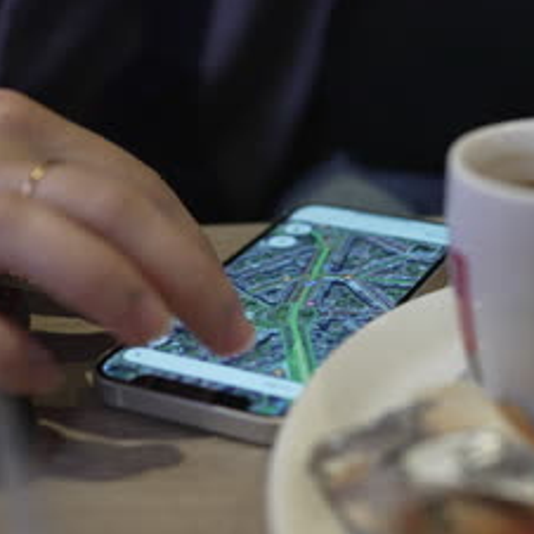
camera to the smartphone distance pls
About 19.7 inches from the camera.
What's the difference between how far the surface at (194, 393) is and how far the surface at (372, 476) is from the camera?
Approximately 3.8 inches.
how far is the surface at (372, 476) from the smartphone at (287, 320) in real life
Best guess: 5.5 inches.
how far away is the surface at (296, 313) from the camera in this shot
19.9 inches, roughly.
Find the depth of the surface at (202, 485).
Roughly 17.5 inches from the viewpoint.
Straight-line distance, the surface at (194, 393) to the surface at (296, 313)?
Estimated: 2.2 inches.
